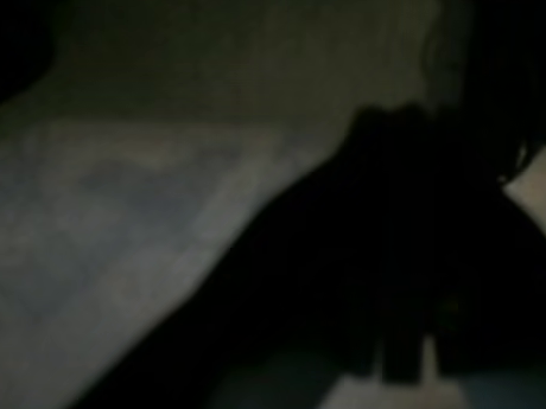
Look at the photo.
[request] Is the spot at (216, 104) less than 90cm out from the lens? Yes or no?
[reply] yes
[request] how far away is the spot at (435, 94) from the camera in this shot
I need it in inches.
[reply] 24.9in
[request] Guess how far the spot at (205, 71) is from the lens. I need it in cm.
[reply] 65.4cm
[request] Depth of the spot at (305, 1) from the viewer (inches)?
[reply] 23.4in
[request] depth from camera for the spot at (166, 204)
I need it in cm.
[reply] 76.6cm
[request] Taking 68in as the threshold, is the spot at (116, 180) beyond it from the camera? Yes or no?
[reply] no
